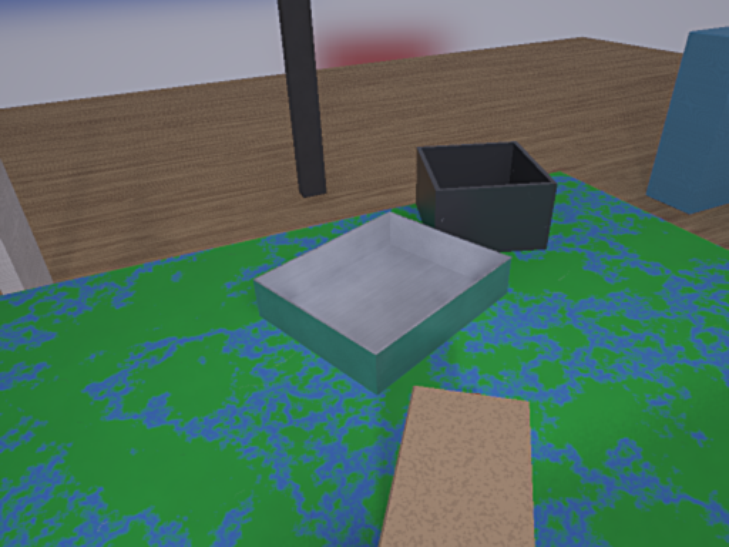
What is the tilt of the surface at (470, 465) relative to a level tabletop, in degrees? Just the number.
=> 0
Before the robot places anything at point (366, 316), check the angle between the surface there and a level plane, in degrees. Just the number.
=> 0
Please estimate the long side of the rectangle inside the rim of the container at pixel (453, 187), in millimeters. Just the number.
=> 128
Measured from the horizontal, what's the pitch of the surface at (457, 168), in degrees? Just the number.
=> 90
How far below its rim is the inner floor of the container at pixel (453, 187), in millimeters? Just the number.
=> 72
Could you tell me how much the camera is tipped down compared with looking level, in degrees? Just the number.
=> 32
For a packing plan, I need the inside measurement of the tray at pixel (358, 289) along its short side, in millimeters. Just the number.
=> 149
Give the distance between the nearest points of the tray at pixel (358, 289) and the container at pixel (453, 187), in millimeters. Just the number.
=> 10
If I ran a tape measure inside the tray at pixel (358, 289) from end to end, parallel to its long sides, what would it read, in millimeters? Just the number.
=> 179
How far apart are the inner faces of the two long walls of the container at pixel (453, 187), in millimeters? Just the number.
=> 115
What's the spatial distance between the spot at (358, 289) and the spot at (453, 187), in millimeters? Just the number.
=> 233
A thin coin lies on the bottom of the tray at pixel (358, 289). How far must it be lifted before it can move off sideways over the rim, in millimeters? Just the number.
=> 39
